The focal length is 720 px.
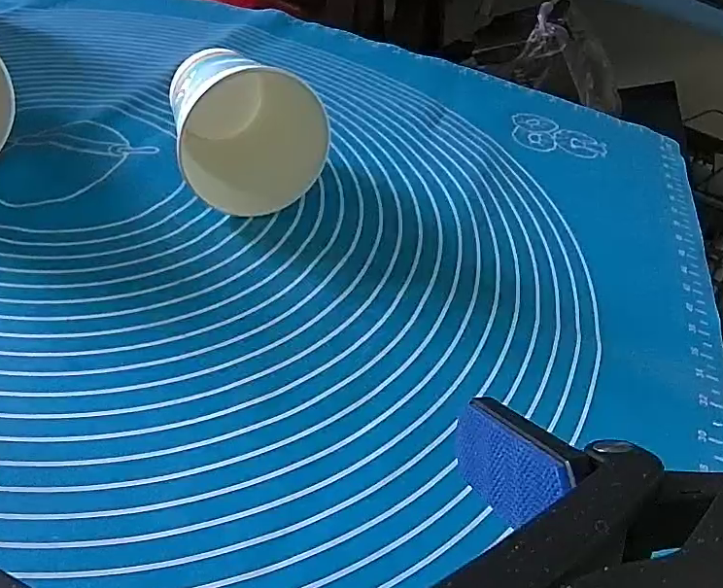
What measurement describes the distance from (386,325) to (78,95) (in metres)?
0.251

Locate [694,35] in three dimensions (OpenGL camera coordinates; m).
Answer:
(0.673, 0.484, -1.266)

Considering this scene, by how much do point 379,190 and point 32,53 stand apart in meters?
0.266

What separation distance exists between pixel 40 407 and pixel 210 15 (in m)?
0.457

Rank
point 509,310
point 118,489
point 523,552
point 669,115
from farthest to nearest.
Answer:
point 669,115, point 509,310, point 118,489, point 523,552

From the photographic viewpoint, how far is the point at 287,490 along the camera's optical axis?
8.51 inches

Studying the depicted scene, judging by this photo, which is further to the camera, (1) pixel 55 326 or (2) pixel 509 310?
(2) pixel 509 310

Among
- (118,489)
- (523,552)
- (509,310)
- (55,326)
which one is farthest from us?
(509,310)

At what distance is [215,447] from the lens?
22.4cm

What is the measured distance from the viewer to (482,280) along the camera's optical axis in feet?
1.092

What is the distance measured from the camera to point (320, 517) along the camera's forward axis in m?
0.211

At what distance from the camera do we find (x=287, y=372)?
0.258 metres

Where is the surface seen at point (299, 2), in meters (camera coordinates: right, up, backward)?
(-0.093, 0.484, -1.146)

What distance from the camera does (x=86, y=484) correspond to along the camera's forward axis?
0.199 m

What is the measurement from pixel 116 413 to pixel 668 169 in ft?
1.426

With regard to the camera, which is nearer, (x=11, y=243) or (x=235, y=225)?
(x=11, y=243)

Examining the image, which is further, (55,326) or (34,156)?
(34,156)

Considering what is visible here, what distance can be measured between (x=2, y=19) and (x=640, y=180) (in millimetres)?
493

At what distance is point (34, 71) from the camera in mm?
425

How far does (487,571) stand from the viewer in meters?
0.070

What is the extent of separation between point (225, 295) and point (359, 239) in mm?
79

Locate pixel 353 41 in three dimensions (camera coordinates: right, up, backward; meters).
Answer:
(-0.003, 0.210, -0.585)

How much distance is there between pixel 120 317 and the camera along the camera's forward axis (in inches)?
10.25
